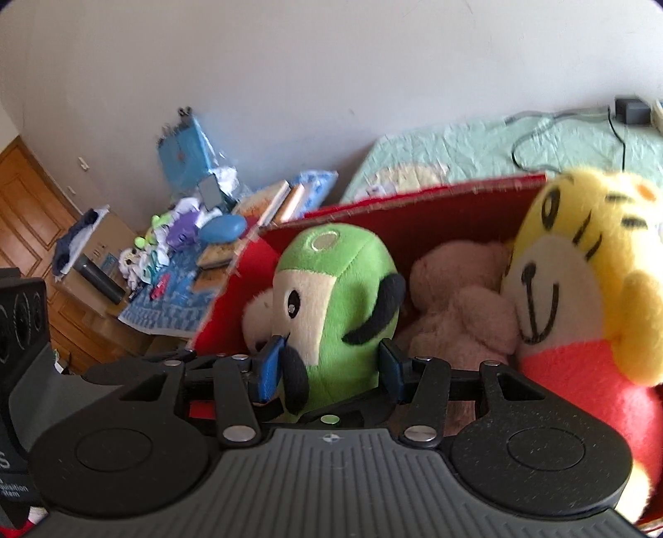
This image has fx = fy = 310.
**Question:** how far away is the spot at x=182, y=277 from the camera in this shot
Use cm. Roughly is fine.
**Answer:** Somewhere near 65 centimeters.

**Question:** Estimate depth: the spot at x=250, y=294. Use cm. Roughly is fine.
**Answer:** About 26 centimeters from the camera.

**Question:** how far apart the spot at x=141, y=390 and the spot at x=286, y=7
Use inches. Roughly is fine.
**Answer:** The distance is about 25 inches.

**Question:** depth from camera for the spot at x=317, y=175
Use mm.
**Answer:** It's 632 millimeters away.

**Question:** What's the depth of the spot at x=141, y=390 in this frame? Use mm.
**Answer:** 68 millimeters, roughly.

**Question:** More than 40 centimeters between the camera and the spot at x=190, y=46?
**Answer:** Yep.

